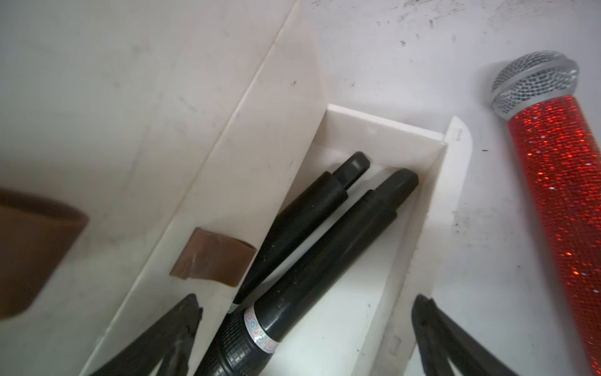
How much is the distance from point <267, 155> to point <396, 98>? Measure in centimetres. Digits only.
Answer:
18.6
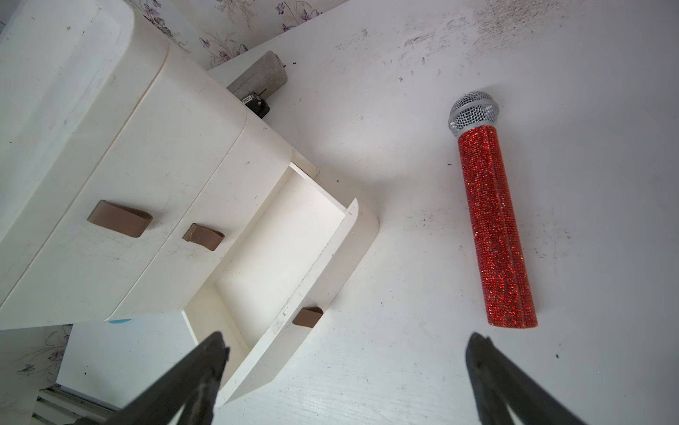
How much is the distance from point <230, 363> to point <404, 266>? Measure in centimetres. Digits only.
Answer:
24.4
